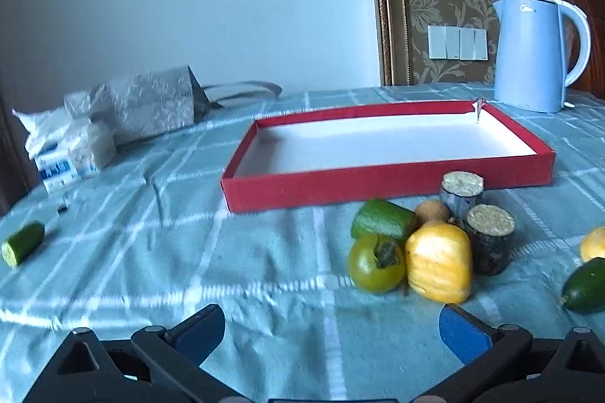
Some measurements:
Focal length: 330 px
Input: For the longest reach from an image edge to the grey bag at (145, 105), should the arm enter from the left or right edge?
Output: right
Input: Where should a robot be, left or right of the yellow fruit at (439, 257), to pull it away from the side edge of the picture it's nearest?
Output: left
